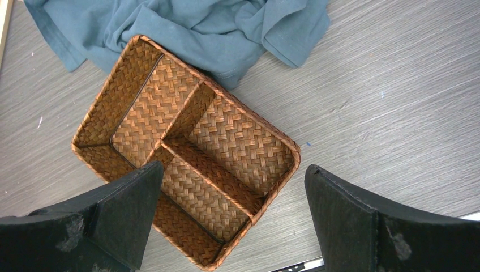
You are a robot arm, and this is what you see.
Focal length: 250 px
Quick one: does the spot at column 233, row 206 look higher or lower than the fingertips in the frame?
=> lower
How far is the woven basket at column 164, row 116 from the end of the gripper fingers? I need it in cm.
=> 27
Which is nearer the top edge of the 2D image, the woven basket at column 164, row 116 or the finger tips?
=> the woven basket at column 164, row 116
